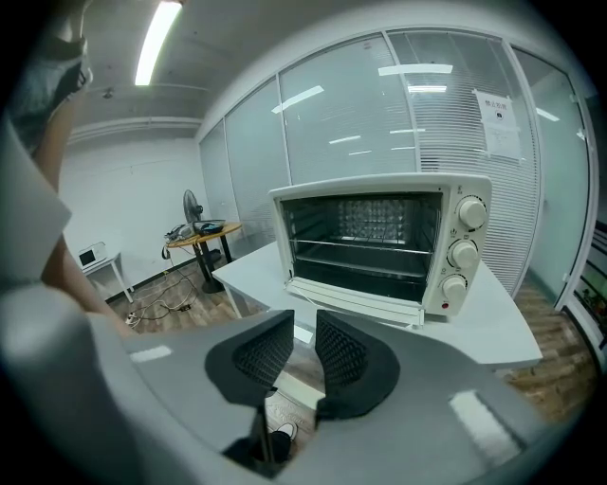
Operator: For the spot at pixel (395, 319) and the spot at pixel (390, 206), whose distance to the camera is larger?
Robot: The spot at pixel (390, 206)
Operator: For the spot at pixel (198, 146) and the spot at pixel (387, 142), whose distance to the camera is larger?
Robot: The spot at pixel (198, 146)
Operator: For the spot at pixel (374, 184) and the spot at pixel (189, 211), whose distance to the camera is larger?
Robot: The spot at pixel (189, 211)
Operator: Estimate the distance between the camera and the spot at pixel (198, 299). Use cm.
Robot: 144.9 cm
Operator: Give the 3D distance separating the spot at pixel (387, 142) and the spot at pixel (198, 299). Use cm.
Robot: 244.5 cm
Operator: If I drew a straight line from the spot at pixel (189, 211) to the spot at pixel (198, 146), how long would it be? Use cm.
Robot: 142.0 cm
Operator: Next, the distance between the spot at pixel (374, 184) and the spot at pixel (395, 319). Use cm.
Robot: 25.2 cm
